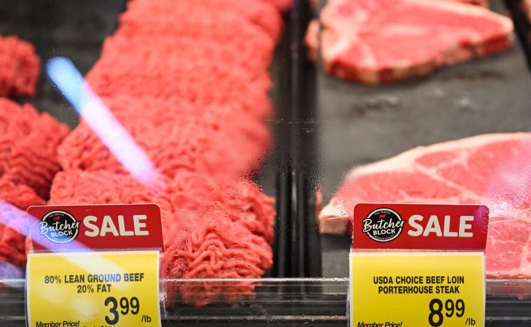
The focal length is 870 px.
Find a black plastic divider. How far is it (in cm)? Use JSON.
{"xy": [283, 160], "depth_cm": 67.4}
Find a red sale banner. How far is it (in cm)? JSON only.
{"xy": [420, 226], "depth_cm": 58.6}
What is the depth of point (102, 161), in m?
0.766
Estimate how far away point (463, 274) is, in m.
0.584
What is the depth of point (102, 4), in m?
0.961
